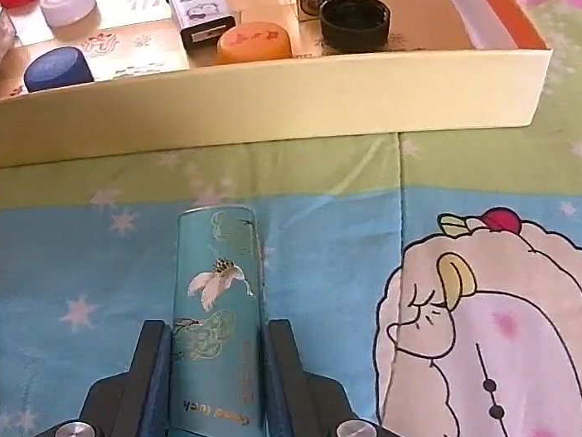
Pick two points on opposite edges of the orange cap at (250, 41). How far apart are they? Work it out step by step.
Actual size ~ 2.8 cm
Edges: (218, 44), (289, 38)
Size in the image = sqrt((289 - 218)**2 + (44 - 38)**2) = 71 px
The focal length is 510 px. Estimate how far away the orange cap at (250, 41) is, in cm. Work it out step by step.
Distance from the camera = focal length * actual size / size in the image = 510 * 2.8 / 71 = 20.1 cm
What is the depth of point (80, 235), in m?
0.163
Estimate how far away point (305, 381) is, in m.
0.091
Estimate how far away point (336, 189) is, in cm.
15.8
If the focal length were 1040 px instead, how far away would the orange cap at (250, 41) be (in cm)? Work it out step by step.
Distance from the camera = focal length * actual size / size in the image = 1040 * 2.8 / 71 = 41.0 cm
